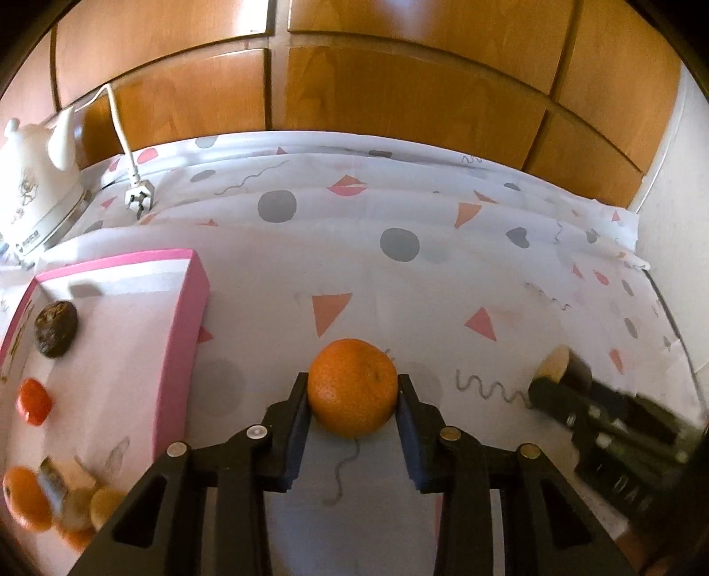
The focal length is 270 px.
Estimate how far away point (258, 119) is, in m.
0.27
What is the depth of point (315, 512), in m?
0.09
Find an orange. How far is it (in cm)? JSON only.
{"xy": [353, 388], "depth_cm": 9.5}
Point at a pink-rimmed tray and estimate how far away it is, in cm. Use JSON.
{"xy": [126, 379], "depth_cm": 10.8}
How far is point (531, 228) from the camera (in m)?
0.23
